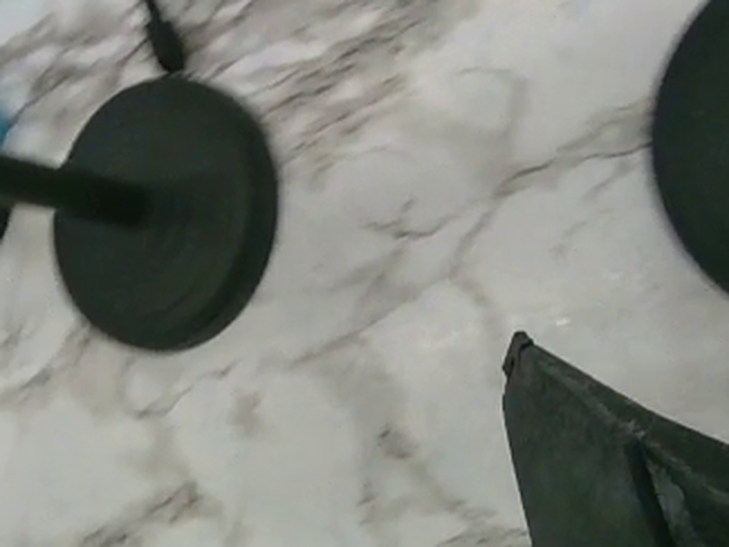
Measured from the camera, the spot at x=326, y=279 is 31.0 centimeters away.
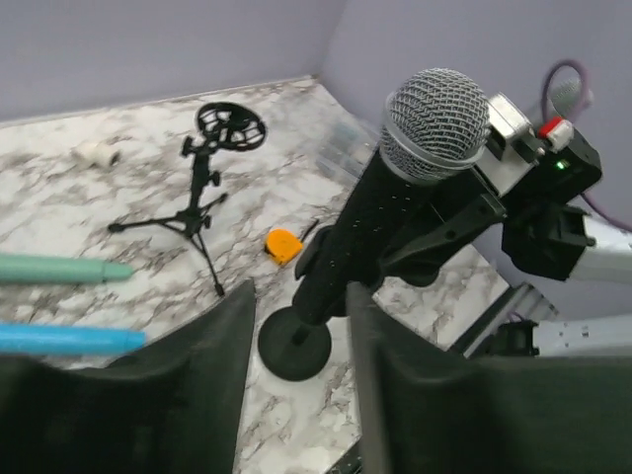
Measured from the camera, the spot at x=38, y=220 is 54.7 centimeters away.
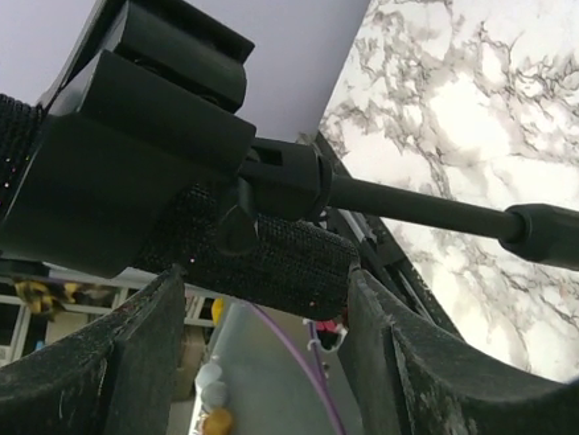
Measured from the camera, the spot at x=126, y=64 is 10.6 centimeters away.
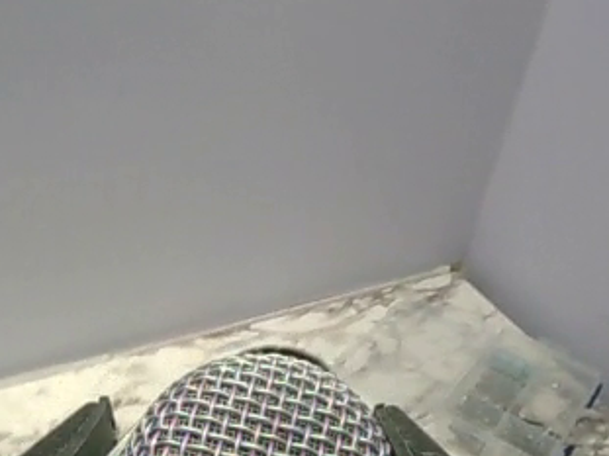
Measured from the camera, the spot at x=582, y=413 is 92.3 centimeters away.
